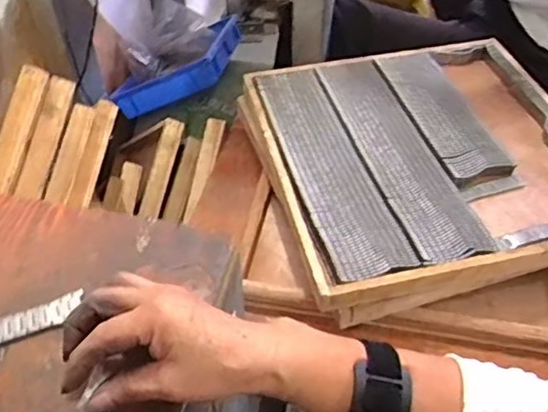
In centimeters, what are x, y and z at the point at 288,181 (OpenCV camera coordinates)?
(1.7, -2.9, 70.7)

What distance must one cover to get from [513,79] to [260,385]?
684mm

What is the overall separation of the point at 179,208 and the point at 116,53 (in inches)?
22.90

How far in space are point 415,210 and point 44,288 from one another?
1.343ft

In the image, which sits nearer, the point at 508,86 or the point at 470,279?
the point at 470,279

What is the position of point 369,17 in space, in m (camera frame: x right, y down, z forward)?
(0.160, -0.316, 0.994)

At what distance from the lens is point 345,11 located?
99.2 centimetres

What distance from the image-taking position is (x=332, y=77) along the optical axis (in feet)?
2.78

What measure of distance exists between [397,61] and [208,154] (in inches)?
12.15

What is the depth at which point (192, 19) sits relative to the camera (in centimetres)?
157.1

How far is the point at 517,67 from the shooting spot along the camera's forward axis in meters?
0.88

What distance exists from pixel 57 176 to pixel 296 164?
300 millimetres

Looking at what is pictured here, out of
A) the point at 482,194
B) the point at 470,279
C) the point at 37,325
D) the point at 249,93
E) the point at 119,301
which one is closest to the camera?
the point at 119,301

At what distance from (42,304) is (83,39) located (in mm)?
724

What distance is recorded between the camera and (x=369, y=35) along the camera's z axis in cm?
100.1

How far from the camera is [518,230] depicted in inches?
26.73

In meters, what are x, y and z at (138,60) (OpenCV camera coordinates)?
(-0.315, -0.338, 1.378)

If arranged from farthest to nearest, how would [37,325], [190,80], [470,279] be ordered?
[190,80] > [470,279] > [37,325]

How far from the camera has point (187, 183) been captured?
0.90 meters

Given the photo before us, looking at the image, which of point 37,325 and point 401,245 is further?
point 401,245

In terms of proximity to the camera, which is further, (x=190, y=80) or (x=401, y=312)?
(x=190, y=80)

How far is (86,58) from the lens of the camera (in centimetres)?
105.3

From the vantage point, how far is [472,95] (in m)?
0.87
